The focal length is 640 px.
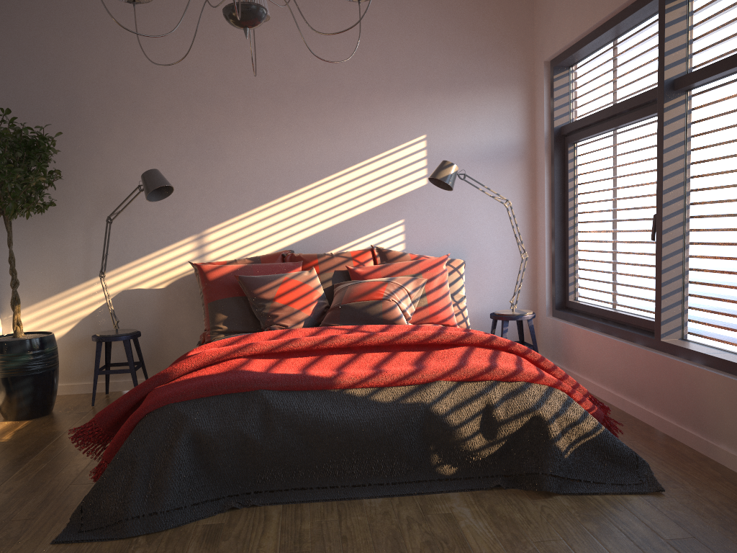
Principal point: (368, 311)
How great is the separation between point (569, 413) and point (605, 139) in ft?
7.44

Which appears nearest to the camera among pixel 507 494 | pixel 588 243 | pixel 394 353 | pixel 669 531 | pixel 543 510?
pixel 669 531

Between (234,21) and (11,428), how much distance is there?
3.01 meters

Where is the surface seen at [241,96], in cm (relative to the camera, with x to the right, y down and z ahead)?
(-95, -161, 477)

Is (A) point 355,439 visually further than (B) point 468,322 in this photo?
No

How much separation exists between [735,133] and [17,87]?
4.63m

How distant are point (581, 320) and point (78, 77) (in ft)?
13.2

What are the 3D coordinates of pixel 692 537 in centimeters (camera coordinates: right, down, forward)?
(116, 81, 228)

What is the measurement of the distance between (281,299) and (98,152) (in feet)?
6.24

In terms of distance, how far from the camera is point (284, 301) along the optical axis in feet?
13.6

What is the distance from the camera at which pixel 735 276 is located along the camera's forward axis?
10.0 ft

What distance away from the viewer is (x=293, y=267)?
4.56 m

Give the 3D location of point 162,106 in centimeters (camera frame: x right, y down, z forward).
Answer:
(-153, -152, 473)

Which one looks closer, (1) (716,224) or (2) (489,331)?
(1) (716,224)

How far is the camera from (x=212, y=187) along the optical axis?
4.83 metres

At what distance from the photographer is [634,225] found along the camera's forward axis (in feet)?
13.0

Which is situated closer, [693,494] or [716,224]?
[693,494]

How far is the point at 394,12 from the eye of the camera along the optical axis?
4.82 meters

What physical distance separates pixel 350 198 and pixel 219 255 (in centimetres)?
111

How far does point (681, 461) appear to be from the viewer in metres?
3.00

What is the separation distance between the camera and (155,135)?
15.6 feet

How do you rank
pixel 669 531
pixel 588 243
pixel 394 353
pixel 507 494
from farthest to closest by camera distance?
pixel 588 243
pixel 394 353
pixel 507 494
pixel 669 531

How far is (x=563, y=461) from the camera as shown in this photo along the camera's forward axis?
2.71 m
